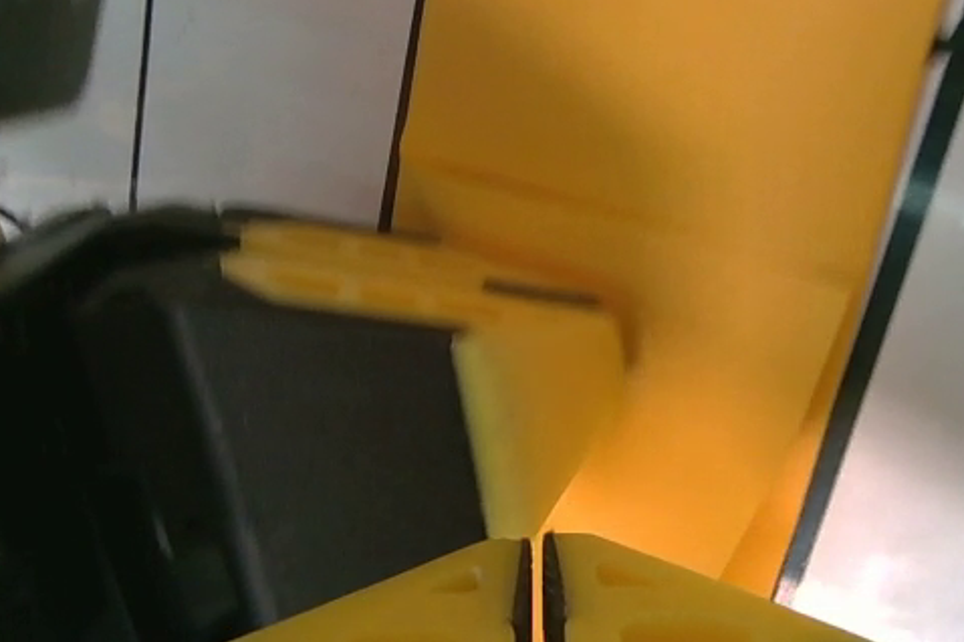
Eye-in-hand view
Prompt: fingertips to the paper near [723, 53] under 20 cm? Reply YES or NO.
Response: YES

